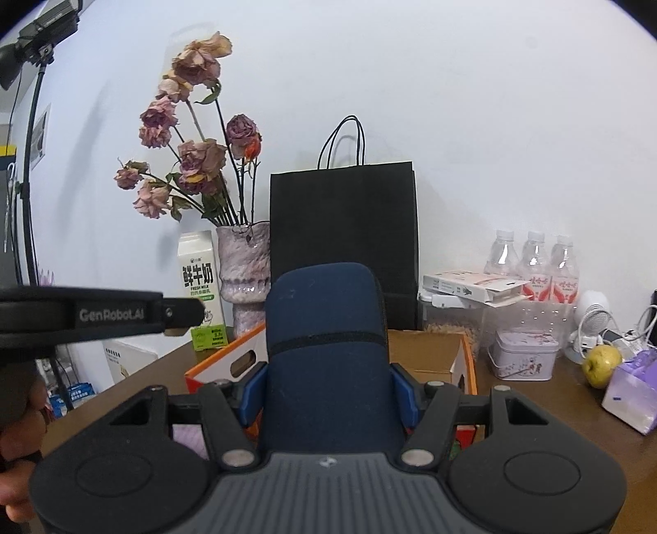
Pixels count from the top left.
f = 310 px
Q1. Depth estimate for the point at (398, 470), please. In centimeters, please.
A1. ~5.3 cm

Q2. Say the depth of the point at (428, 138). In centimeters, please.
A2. ~48.9 cm

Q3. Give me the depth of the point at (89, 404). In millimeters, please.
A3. ~361 mm

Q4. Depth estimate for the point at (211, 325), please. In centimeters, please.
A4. ~57.7 cm

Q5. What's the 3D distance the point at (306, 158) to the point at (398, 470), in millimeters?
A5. ~617 mm

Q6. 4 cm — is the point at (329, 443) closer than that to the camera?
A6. nope

